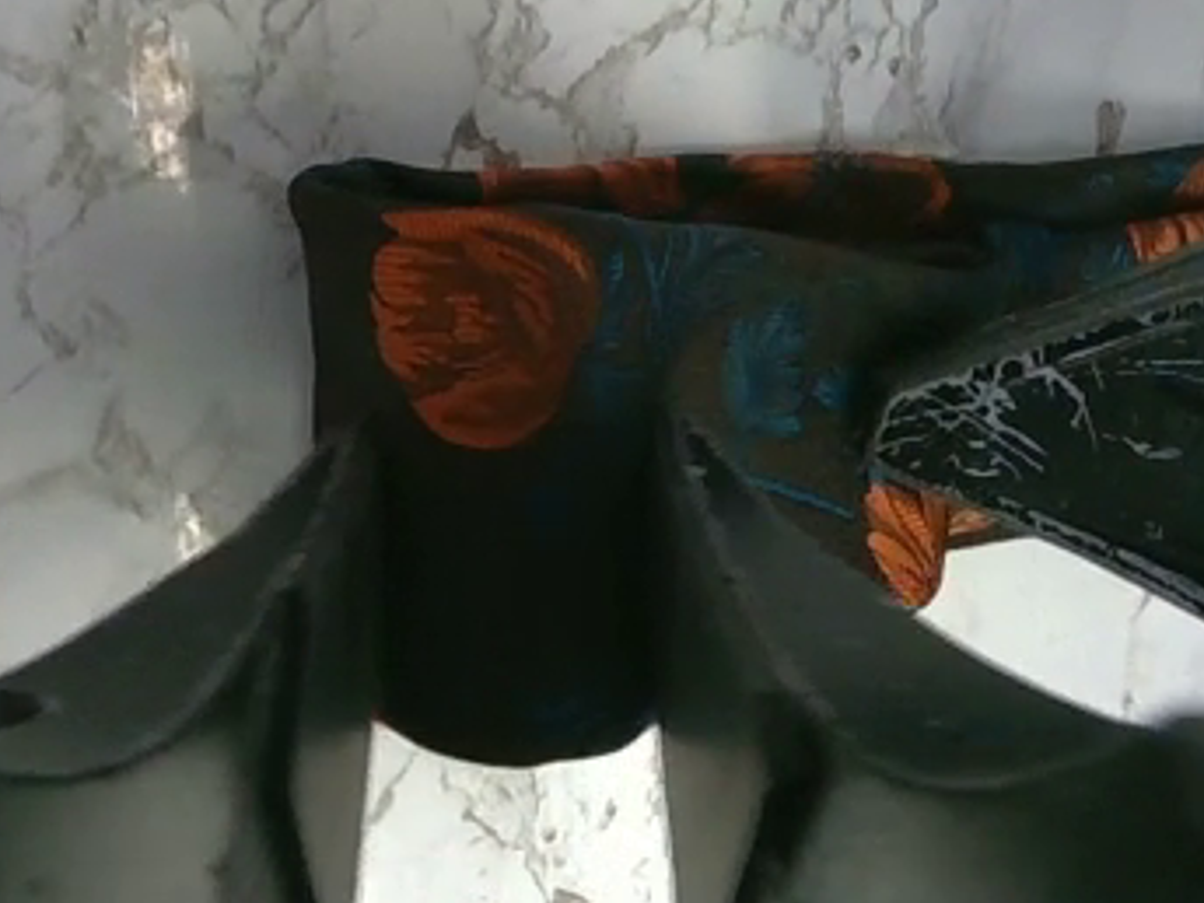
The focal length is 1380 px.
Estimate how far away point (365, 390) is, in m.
0.139
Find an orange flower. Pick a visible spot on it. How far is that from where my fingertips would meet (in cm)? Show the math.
Where the fingertips would meet: pixel (515, 446), depth ≈ 14.9 cm
Orange flower: pixel (484, 295), depth ≈ 13.3 cm
Ahead = object depth − fingertip depth = 13.3 − 14.9 = -1.6 cm
Right of the fingertips ≈ -0.3 cm
Down from the fingertips ≈ -1.7 cm
Distance = √(ahead² + right² + down²) = √((-1.6)² + (-0.3)² + (-1.7)²) = 2.4 cm
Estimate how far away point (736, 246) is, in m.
0.153
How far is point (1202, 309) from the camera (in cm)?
15.3
